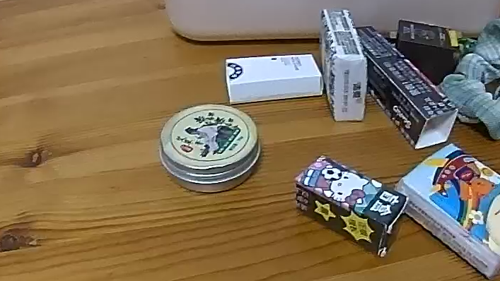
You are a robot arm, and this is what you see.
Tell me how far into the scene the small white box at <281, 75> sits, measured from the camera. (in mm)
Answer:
330
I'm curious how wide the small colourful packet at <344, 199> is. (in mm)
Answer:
30
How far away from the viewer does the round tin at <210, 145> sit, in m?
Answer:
0.276
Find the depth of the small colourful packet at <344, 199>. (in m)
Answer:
0.242
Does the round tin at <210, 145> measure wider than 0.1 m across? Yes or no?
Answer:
no
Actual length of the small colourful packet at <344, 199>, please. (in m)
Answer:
0.053
